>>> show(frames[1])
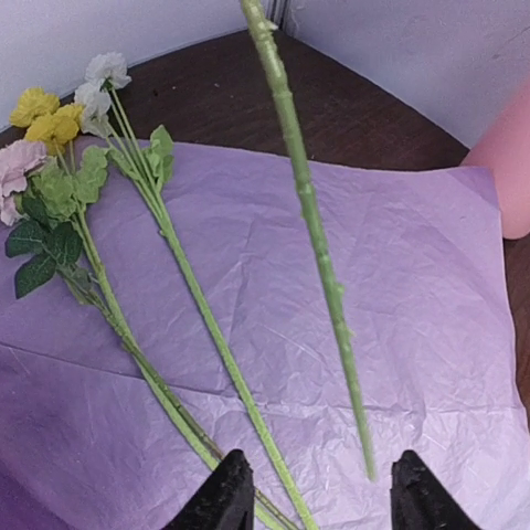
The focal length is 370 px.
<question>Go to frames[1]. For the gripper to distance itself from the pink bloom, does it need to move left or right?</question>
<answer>right</answer>
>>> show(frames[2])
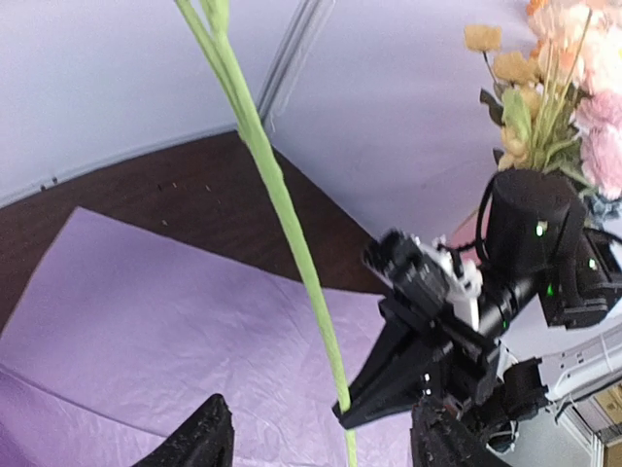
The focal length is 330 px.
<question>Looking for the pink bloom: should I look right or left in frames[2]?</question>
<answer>right</answer>
